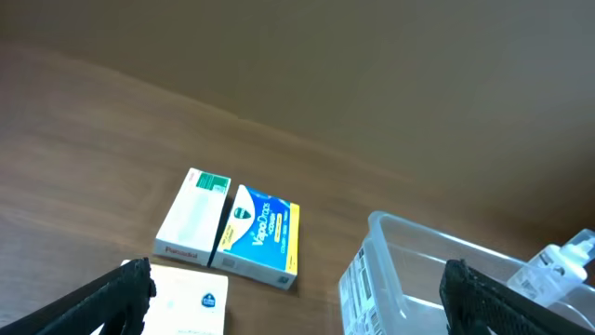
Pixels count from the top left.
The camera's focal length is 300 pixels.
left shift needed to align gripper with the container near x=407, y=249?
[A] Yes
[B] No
B
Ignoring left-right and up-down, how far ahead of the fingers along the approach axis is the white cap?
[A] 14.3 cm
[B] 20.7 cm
A
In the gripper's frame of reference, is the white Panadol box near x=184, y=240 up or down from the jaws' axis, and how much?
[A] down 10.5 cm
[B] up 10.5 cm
A
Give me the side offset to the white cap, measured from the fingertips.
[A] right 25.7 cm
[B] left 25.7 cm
A
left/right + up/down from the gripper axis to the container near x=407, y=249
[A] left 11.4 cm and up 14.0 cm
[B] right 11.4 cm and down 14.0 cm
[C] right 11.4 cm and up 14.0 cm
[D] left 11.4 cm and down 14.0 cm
B
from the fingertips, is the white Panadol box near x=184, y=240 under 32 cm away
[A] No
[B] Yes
B
